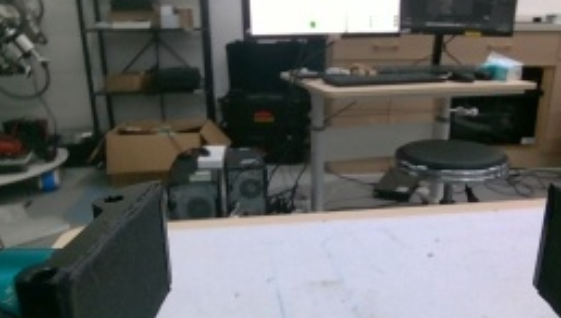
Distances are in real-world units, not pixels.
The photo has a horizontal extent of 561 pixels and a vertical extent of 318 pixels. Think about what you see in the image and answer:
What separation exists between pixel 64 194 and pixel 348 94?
171.5 centimetres

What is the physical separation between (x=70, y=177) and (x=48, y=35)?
940 millimetres

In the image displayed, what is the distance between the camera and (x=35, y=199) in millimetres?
2448

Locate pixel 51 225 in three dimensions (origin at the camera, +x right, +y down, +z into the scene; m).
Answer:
(-1.006, 0.294, 2.117)

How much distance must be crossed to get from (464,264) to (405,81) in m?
1.299

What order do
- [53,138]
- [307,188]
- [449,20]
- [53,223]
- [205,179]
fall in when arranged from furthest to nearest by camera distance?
[53,138], [307,188], [53,223], [449,20], [205,179]

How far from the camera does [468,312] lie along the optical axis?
1.084 feet

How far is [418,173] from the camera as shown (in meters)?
1.264

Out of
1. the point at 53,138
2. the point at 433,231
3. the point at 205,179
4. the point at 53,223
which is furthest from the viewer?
the point at 53,138

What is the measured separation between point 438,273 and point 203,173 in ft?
4.201

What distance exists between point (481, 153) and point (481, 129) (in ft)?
5.074

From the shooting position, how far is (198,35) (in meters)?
3.118

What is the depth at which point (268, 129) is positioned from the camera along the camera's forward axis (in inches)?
114.51

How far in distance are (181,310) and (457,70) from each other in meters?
1.679

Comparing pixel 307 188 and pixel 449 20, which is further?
pixel 307 188

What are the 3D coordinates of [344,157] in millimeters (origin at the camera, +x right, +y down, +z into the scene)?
(274, -3, 1994)

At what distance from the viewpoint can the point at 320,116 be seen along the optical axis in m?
1.888

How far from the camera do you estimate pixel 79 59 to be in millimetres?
3084

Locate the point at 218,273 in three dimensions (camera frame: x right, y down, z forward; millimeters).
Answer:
(-52, 97, 399)

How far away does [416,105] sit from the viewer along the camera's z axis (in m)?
2.560

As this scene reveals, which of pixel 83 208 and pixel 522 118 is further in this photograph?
pixel 522 118

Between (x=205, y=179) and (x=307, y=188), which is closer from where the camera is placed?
(x=205, y=179)

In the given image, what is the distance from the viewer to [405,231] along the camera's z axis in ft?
1.540
